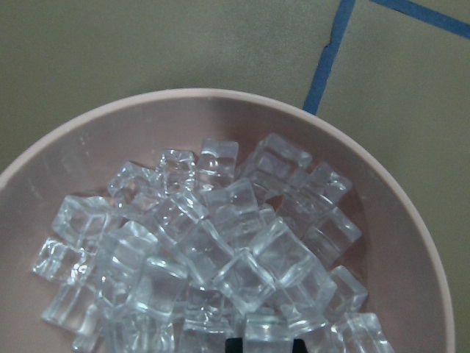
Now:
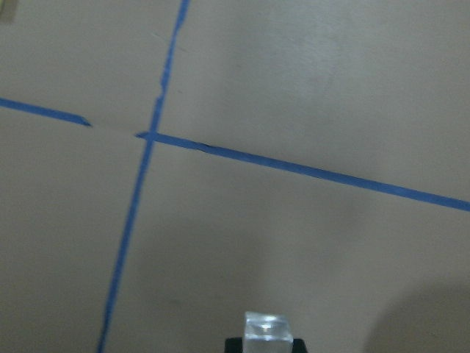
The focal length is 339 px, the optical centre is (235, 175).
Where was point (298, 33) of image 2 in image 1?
out of view
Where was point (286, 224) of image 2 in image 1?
out of view
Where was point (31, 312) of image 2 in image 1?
out of view
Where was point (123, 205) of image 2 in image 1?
out of view
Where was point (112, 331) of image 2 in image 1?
out of view
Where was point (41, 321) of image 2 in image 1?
out of view
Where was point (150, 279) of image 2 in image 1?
out of view
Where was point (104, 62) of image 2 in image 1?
out of view
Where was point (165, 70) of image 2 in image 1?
out of view
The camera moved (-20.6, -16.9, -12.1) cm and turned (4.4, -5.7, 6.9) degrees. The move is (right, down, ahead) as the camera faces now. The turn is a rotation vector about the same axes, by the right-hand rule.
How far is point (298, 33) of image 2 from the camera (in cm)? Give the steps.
In image 1: out of view, so can't triangulate
Depth ≈ 39.2 cm
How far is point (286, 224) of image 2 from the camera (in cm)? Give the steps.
In image 1: out of view, so can't triangulate
Depth ≈ 37.2 cm
